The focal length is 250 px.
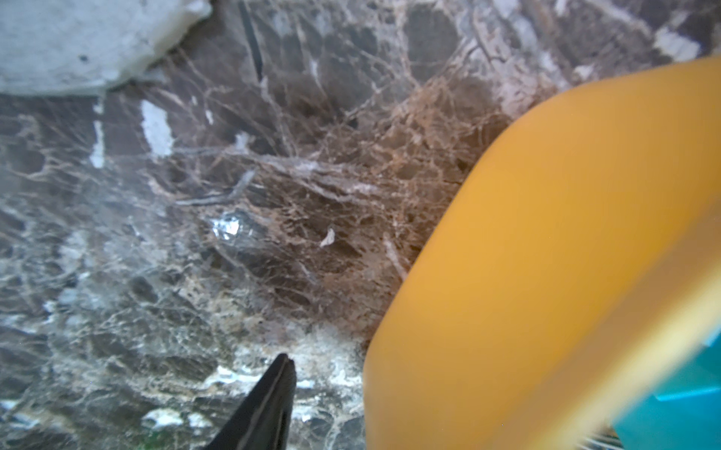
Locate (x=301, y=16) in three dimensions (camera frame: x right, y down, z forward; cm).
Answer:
(-1.4, -5.1, 6.6)

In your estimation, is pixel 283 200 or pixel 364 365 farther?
pixel 364 365

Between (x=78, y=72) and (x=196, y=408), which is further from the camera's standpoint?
(x=196, y=408)

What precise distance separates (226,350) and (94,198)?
0.067 meters

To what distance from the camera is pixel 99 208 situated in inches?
3.07

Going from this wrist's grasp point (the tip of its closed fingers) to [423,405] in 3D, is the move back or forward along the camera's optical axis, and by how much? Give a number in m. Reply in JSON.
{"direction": "back", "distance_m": 0.030}

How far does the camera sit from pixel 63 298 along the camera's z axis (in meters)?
0.087

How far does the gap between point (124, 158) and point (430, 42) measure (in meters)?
0.094

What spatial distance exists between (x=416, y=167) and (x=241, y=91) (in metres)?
0.057

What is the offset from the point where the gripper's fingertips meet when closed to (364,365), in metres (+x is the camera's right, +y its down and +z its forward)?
(0.004, 0.008, 0.015)

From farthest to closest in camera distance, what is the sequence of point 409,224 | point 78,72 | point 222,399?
point 222,399 > point 409,224 > point 78,72

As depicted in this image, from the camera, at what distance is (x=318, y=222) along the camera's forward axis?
3.44 inches

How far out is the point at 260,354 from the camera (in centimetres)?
10.5

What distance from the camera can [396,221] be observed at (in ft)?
0.296

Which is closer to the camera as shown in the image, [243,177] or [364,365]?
[243,177]

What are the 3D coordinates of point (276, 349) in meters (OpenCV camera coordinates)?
(-0.032, 0.049, 0.105)

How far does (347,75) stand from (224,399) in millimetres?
133

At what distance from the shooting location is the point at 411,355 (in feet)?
0.249

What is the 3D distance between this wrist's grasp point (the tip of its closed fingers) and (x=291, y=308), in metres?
0.032

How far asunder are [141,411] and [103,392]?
0.055 feet

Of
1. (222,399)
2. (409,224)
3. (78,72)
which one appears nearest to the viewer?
(78,72)

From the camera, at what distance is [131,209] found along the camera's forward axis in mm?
79

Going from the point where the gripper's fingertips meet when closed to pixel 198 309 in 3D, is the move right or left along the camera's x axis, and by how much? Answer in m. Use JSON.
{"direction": "left", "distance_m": 0.058}

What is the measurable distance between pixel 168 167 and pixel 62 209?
0.116 ft

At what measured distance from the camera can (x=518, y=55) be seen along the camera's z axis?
0.075 m

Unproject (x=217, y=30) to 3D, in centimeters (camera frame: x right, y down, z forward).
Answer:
(-3.5, -4.7, 6.5)

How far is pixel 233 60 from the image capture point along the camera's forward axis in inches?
2.68
